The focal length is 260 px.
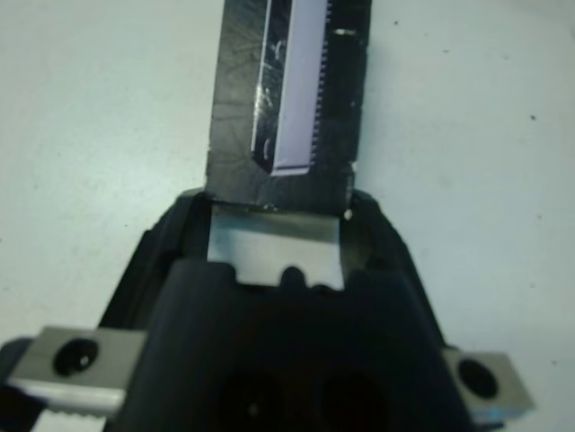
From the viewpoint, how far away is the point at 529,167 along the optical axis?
13.9 centimetres

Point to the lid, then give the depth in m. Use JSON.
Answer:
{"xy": [288, 90], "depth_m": 0.098}

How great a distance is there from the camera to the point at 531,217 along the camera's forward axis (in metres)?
0.13

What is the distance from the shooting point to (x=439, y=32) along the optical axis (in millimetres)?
151

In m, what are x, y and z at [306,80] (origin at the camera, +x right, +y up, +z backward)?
(0.013, 0.051, -0.098)

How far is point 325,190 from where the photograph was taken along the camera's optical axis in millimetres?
95

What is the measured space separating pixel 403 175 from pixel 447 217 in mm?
30

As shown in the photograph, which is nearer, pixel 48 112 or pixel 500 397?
pixel 500 397

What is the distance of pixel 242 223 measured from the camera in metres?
0.13

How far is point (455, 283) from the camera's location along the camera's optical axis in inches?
4.94

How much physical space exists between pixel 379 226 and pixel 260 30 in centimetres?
8.5

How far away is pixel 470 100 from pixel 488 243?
79 mm

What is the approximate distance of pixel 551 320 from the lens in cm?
12.5

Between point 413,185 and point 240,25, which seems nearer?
point 240,25

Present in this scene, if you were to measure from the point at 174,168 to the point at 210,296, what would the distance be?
94 millimetres

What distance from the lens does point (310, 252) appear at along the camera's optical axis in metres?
0.12

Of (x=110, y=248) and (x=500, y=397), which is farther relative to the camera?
(x=110, y=248)

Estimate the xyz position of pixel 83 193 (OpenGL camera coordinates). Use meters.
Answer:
(-0.089, 0.011, -0.125)
